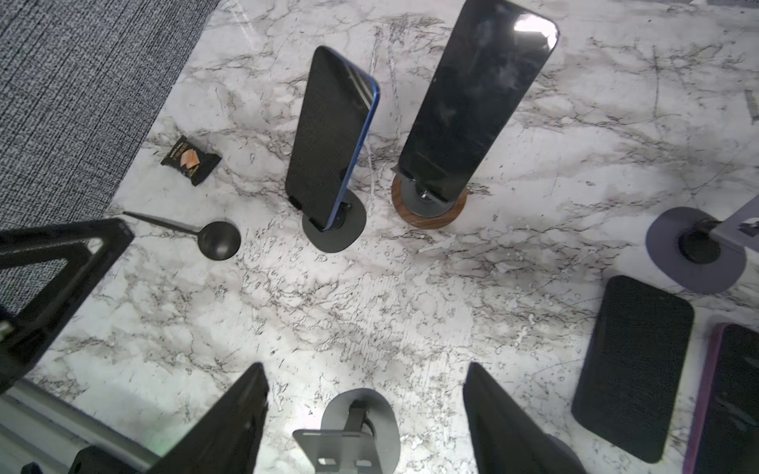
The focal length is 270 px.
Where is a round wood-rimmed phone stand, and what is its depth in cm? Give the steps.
Location: (417, 209)
Edges: (391, 198), (460, 211)
Size in pixels = √((460 − 391)² + (211 − 198)²) = 70 px
Actual size ≈ 8.7 cm
Depth = focal length × actual size ÷ size in pixels = 270 × 8.7 ÷ 70 = 33.6 cm
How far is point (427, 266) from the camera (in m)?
0.321
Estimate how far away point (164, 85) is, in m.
0.488
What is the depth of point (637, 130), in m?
0.331
